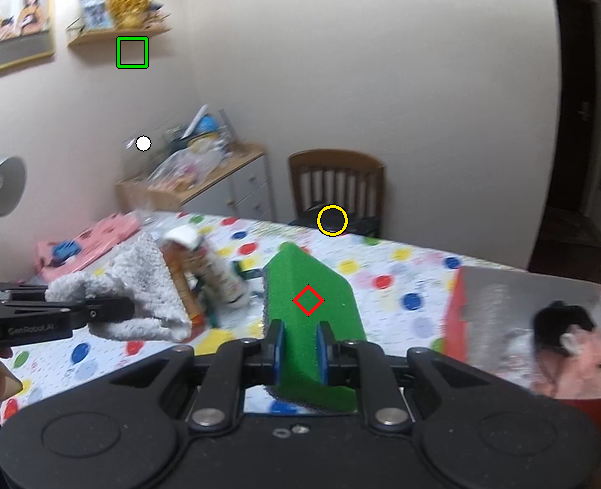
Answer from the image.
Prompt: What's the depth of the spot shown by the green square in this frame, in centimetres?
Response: 92.0

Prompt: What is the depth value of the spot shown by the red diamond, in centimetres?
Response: 17.2

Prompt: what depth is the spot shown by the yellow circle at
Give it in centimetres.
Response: 122.2

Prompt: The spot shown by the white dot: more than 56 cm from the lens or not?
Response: yes

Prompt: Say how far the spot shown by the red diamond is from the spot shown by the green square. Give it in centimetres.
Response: 128.0

